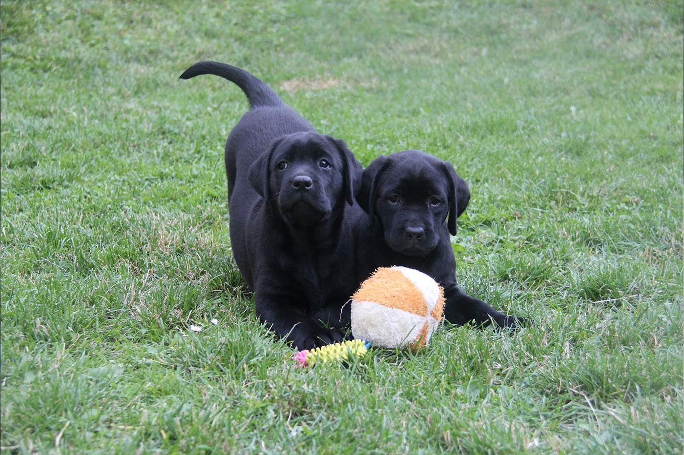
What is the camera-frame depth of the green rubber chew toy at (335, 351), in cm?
236.1
